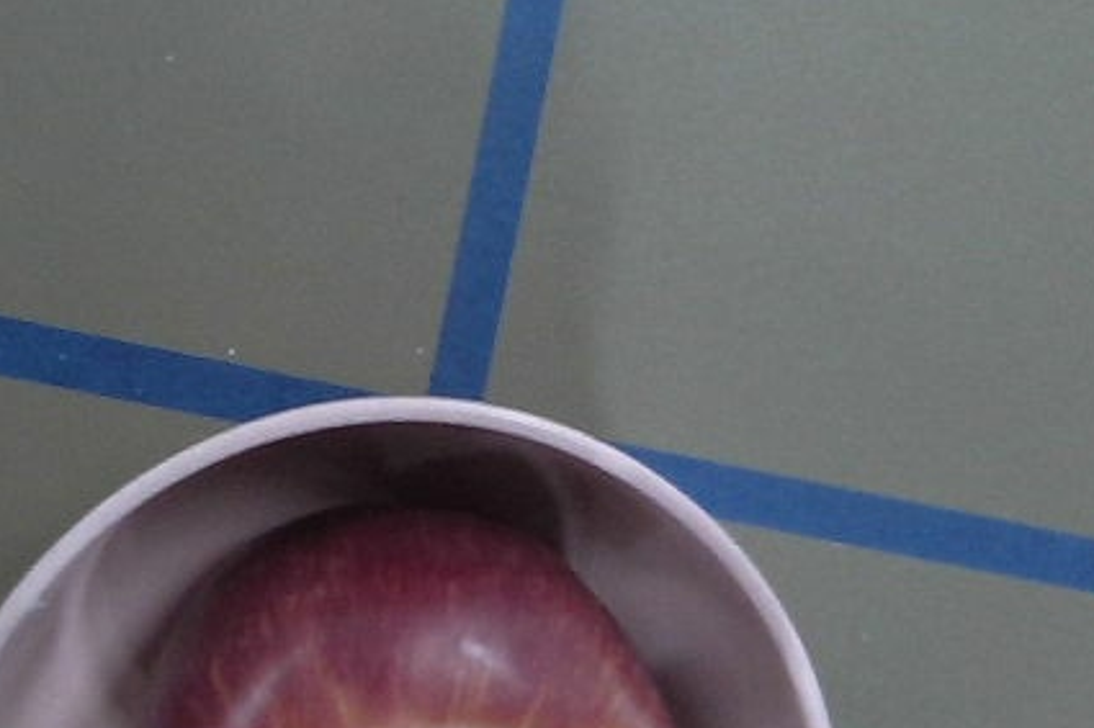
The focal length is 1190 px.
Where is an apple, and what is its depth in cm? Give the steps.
Location: (397, 672)
Opposite edges: (155, 672), (647, 672)
Size in the image = 647 - 155 = 492 px
Physical size ≈ 7.0 cm
Distance from the camera = focal length · physical size / size in the image = 1190 · 7.0 / 492 = 16.9 cm
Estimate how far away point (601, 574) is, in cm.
19.0
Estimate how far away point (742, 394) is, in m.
0.22
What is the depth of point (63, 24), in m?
0.20
